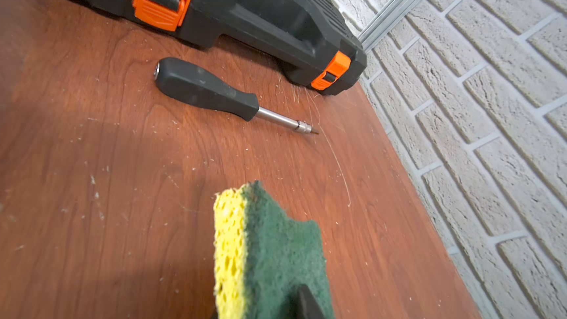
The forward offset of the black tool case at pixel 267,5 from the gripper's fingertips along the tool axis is 22.4 centimetres.
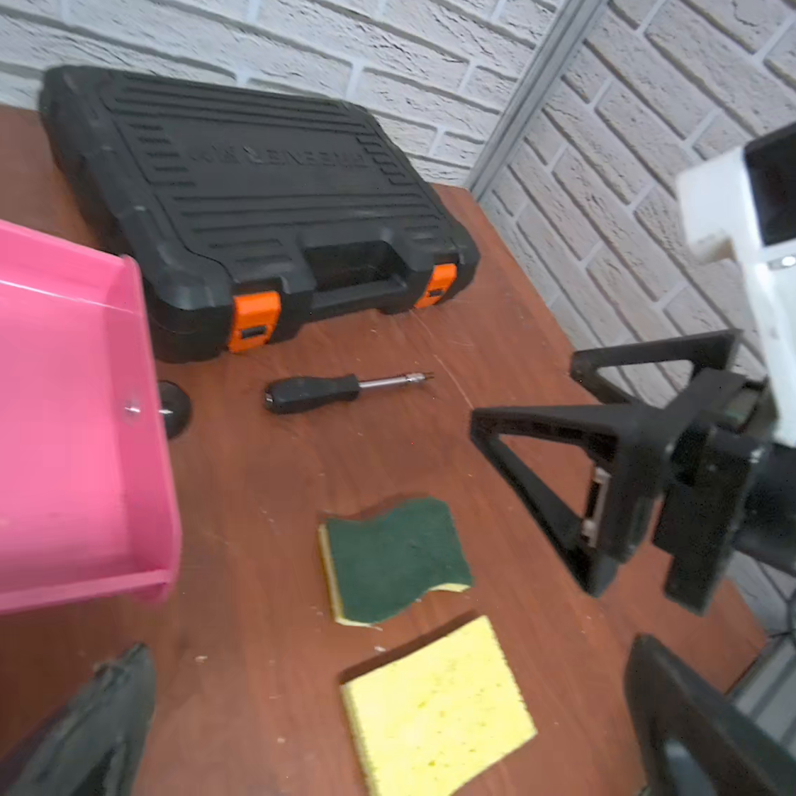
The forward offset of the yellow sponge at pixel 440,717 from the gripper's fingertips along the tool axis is 12.3 centimetres.
